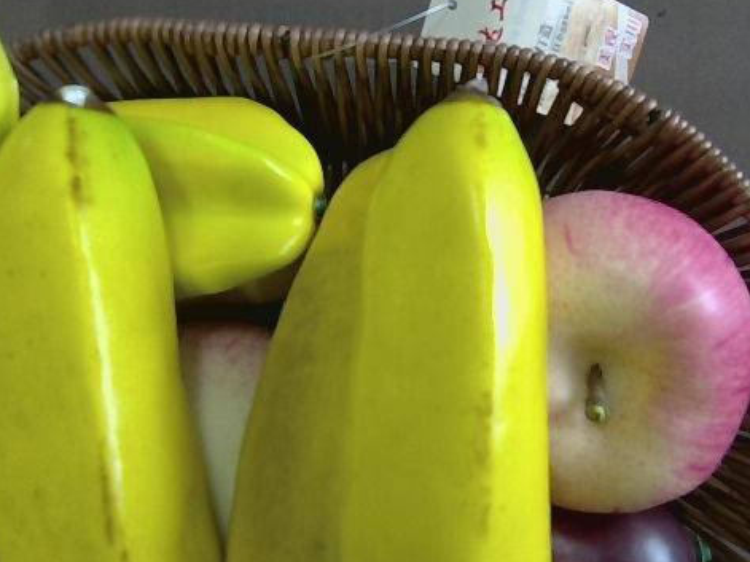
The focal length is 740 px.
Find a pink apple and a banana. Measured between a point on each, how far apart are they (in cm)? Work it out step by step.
Pink apple: at (655, 331), depth ≈ 16.7 cm
Banana: at (107, 551), depth ≈ 14.9 cm
Offset across the image ≈ 12.3 cm
Depth offset = 16.7 - 14.9 = 1.8 cm
Straight-line distance = √(offset across the image² + depth offset²) = √(12.3² + 1.8²) = 12.4 cm
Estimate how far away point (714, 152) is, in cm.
20.1
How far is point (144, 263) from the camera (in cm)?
16.5
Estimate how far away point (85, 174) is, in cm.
15.9
